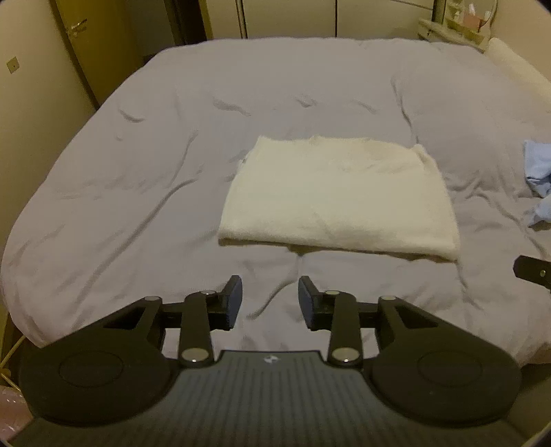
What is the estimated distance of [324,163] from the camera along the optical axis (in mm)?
529

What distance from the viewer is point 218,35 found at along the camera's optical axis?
1666 millimetres

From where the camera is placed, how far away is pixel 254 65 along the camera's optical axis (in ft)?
2.832

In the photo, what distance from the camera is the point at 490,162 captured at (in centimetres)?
48.6

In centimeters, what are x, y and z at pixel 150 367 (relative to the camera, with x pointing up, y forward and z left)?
(-3.7, 5.3, 3.2)

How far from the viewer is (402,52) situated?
2.749 ft

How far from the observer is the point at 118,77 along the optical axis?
5.091 ft

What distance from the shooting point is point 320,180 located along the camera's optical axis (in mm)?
495

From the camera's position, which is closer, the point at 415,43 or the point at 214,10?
the point at 415,43

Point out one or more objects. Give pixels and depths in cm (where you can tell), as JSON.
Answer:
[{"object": "wooden door", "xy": [90, 45], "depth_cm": 113.9}, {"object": "grey bed cover", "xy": [137, 179], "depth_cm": 58.5}, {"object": "white pillow", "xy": [517, 69]}, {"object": "cluttered shelf", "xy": [458, 24]}, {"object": "cream-white cloth", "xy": [339, 197], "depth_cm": 46.5}]

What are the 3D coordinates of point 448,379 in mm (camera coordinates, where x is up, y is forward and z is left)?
(-38, 43, -43)

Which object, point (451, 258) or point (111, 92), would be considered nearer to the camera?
point (451, 258)

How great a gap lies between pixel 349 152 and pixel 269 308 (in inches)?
15.05

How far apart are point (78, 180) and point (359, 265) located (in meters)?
0.735

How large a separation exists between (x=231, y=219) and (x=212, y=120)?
1.261ft

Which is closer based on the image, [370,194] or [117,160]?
[370,194]

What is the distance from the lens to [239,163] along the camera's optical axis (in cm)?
56.9
